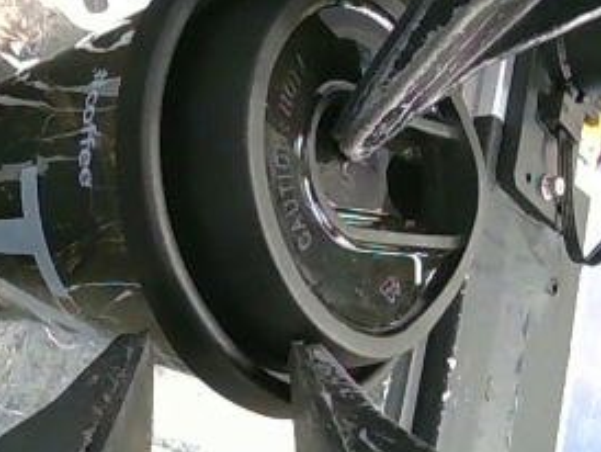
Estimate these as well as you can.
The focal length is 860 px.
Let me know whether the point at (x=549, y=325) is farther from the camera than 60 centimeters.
No
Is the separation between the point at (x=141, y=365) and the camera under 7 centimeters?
No
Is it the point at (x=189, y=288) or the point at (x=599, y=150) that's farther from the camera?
The point at (x=599, y=150)
